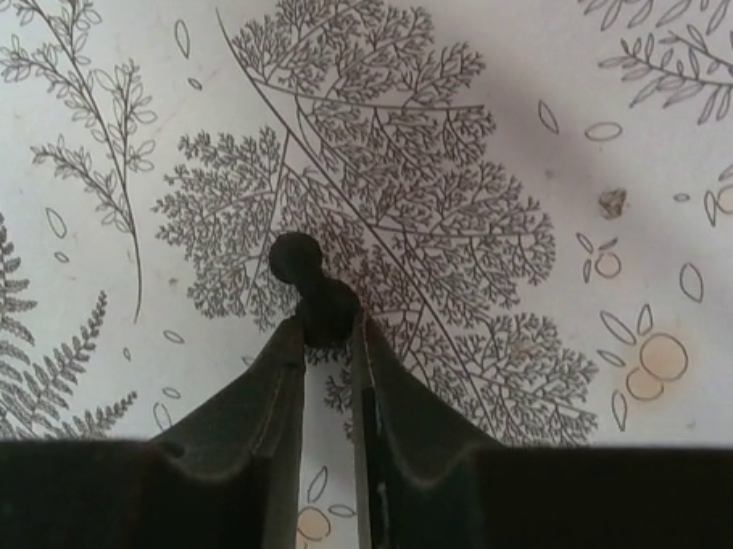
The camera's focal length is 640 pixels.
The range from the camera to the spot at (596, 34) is 13.6 cm.
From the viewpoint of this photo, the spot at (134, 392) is 16.8 cm away.
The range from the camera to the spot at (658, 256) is 14.2 cm.
